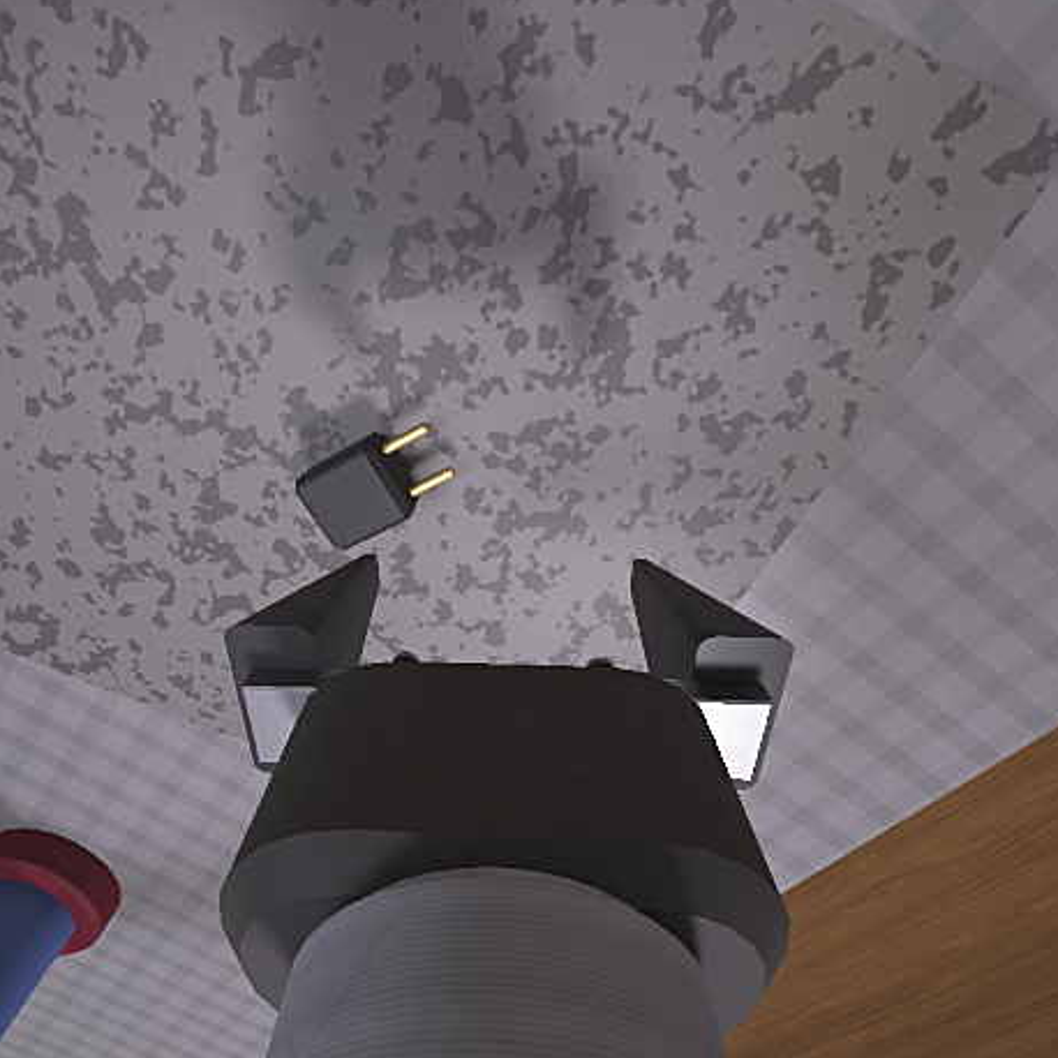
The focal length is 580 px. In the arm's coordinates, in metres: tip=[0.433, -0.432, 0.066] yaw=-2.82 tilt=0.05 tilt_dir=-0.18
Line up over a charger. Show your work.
Charger: at (363, 488)
Spot straight below the gripper: (513, 480)
Gap right in the image ≈ -0.053 m
Gap up in the image ≈ 0.004 m
Image right, in the arm's axes = (cos(yaw), sin(yaw)) = (cos(-2.82), sin(-2.82)) = (-0.949, -0.316)
Image up, in the arm's axes = (-sin(yaw), cos(yaw)) = (0.316, -0.949)
Move = gap right · image right + gap up · image up = -0.053 · (-0.949, -0.316) + 0.004 · (0.316, -0.949) = (0.052, 0.013) m
Goal = tip + move = (0.433, -0.432) + (0.052, 0.013) = (0.485, -0.419) m
Distance to move = √(0.052² + 0.013²) = 0.054 m
Lined up already (within 0.02 m)? 0.054 ≥ 0.02, so no
